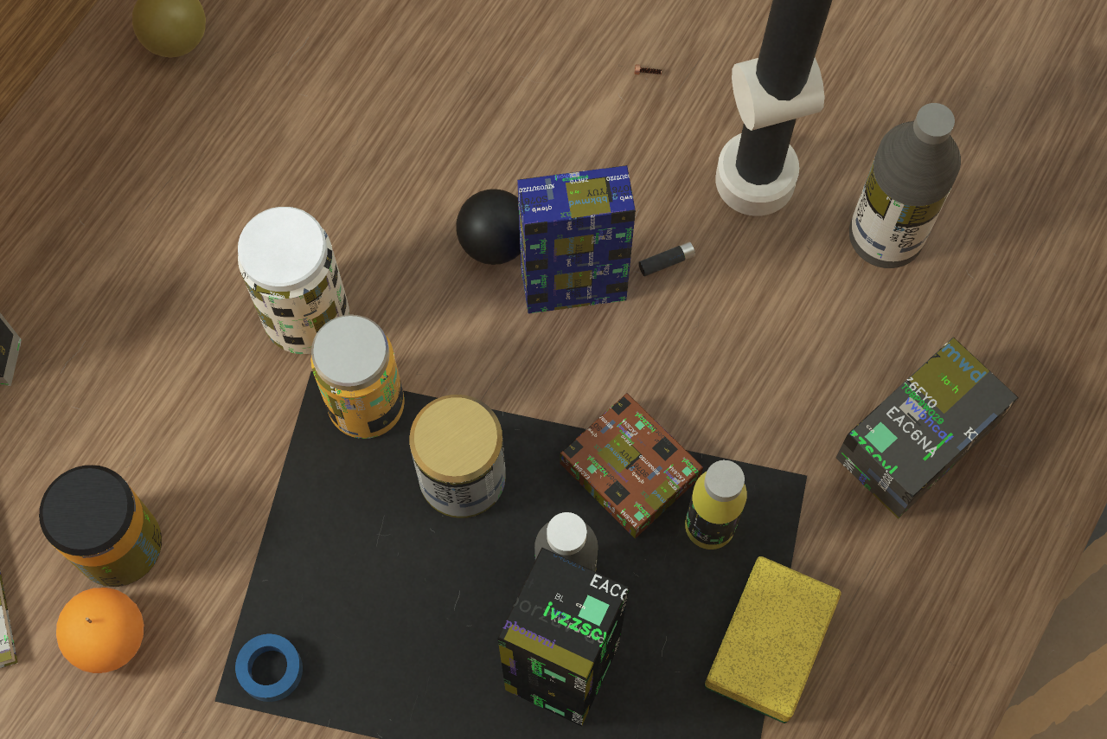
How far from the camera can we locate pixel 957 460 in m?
1.44

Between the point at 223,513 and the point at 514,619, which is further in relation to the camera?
the point at 223,513

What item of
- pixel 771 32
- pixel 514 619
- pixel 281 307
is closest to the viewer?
pixel 514 619

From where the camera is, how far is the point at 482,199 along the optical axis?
57.98 inches

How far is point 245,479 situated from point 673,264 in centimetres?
42.0

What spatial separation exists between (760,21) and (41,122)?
0.68 m

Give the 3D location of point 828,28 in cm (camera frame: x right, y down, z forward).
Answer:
(26.0, -32.3, 160.7)

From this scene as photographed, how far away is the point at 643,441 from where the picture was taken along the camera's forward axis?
4.682ft

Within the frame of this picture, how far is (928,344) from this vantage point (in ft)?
4.90

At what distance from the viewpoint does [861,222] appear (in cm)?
148.0

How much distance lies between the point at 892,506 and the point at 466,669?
38.1 cm

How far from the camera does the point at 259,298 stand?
138.4cm

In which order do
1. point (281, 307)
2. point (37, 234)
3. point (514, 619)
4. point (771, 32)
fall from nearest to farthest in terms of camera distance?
point (514, 619) < point (771, 32) < point (281, 307) < point (37, 234)

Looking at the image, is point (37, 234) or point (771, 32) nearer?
point (771, 32)

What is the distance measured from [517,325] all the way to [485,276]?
0.06 metres

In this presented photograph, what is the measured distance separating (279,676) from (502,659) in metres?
0.23

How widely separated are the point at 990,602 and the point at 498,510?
1.371ft

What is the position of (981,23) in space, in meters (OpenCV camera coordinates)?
(0.406, -0.328, 1.609)

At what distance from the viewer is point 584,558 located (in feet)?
4.26

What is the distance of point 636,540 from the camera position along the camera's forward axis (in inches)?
56.22

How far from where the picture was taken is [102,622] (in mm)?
1341

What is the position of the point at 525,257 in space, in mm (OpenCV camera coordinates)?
(-23, -92, 1395)
